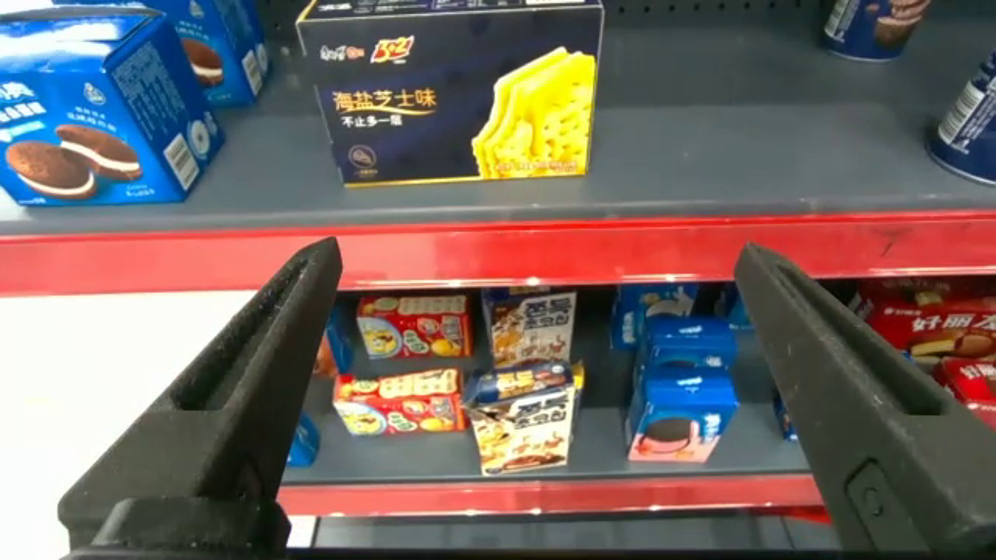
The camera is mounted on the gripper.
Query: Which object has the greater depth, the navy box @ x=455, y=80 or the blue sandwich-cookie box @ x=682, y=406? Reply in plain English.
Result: Probably the blue sandwich-cookie box.
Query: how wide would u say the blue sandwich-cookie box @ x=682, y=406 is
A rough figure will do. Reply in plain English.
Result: Around 11 centimetres across.
